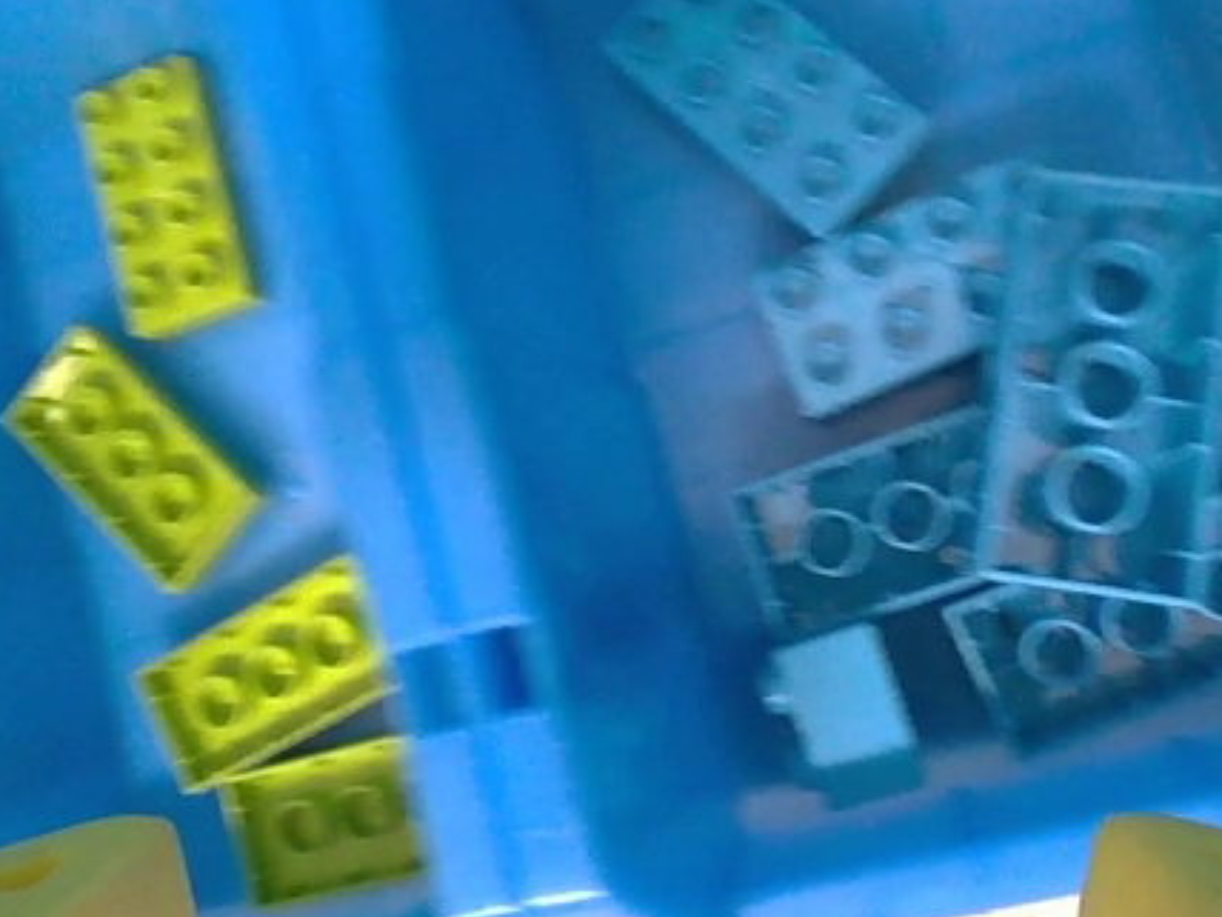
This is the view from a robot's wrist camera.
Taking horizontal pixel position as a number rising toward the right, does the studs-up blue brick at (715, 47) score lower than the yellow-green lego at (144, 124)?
no

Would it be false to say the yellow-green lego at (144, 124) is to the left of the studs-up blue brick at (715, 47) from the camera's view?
no

